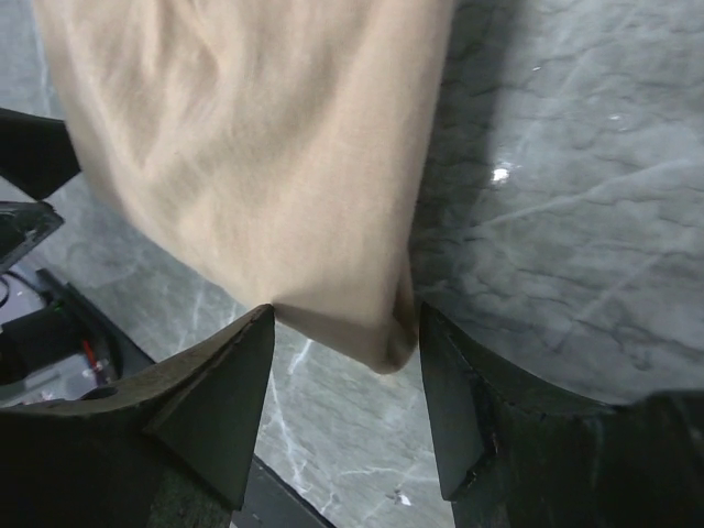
1. Find how much deeper the spot at pixel (46,28) is than the spot at pixel (551,262) in this image.
around 77 millimeters
2. From the viewpoint of this shot, is the spot at pixel (592,211) under 52 millimeters away? (yes/no)
no
3. If you stretched a string from the spot at pixel (503,474) straight to the spot at pixel (592,211), how long would it be?
around 69 millimeters
4. How far is the spot at pixel (46,28) from the spot at pixel (551,262)?
around 232 millimeters
